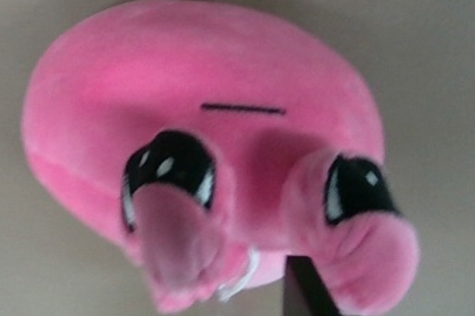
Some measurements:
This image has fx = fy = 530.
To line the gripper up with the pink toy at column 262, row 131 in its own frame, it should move 4.9 cm to the right and 4.0 cm up.
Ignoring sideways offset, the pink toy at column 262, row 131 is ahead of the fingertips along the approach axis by 5.7 cm.
